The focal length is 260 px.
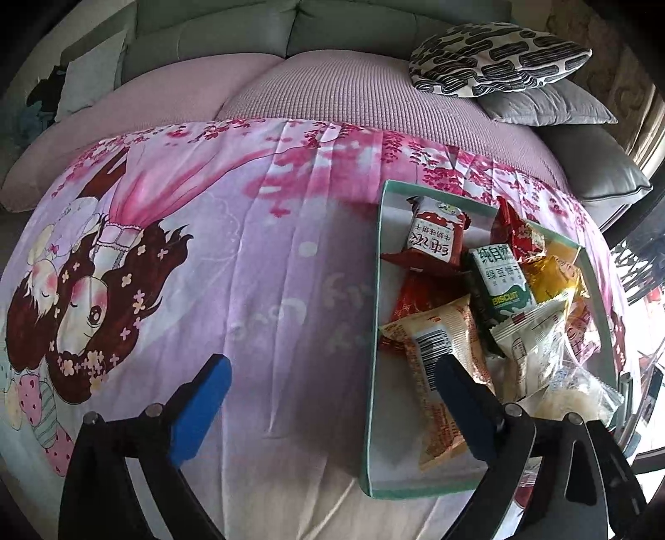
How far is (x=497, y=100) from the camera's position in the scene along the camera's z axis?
0.328 m

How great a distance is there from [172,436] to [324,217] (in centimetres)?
19.2

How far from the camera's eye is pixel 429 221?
0.172m

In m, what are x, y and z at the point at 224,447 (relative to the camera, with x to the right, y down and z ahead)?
(-0.068, 0.102, 0.128)

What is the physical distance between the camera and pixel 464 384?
3.26 inches

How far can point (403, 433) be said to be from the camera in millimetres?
139

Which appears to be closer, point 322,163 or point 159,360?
point 159,360

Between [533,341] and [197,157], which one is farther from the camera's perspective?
[197,157]

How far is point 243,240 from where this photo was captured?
195 mm

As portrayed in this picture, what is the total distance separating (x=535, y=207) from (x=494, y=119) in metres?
0.233

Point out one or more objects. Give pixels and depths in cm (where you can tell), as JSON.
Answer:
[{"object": "beige barcoded packet", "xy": [432, 357]}, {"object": "red-and-white packet", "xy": [436, 233], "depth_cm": 16.7}, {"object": "pink cartoon-print cloth", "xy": [249, 257], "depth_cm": 18.8}, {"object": "green biscuit packet", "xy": [506, 283], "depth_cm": 13.9}, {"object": "shallow teal tray", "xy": [376, 375]}, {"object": "grey pillow", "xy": [540, 104]}]

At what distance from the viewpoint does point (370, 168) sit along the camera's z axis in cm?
24.8

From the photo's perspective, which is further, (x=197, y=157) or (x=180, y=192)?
(x=197, y=157)

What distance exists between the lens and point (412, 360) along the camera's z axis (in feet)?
0.425

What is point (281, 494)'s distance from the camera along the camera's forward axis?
11.7cm

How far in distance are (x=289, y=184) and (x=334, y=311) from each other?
0.438 ft

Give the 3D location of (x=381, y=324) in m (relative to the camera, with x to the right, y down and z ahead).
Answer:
(0.034, 0.026, 0.168)

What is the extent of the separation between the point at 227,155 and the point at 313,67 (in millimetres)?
370
